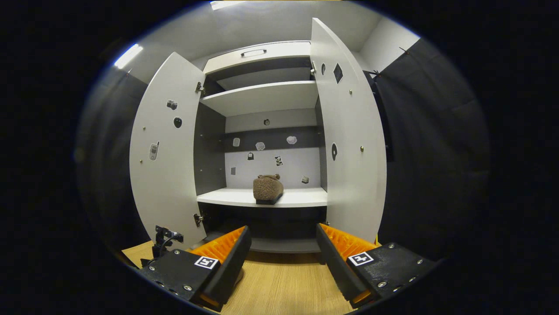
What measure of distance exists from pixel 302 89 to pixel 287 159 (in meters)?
0.37

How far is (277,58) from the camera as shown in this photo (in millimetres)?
445

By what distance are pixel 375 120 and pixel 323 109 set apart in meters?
0.25

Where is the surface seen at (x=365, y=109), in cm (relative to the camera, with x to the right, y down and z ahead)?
(11.4, -7.9, 15.2)

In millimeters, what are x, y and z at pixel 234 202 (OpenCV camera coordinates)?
(-149, 154, 419)

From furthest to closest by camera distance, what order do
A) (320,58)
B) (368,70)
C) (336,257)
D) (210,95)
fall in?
(368,70) > (210,95) > (320,58) > (336,257)

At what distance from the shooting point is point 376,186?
0.14 metres

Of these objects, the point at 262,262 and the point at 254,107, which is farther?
the point at 254,107

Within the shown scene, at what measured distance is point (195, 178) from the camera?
46.9 centimetres

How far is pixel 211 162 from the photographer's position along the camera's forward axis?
587 mm

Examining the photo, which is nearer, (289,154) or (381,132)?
(381,132)

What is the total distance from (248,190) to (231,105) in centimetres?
46.2

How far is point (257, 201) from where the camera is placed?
39.0 centimetres

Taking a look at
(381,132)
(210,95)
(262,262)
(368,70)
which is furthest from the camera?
(368,70)

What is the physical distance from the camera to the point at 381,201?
0.14 m

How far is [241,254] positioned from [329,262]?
0.08 meters

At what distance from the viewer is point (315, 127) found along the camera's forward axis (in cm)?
66.5

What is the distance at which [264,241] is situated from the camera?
1.444ft

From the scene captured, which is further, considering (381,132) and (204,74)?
(204,74)

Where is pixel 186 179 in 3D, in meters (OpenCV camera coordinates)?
(-0.330, 0.073, 0.408)

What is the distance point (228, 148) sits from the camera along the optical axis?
2.378 feet

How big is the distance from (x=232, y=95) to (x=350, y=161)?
0.51 metres

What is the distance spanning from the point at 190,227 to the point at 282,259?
1.263ft
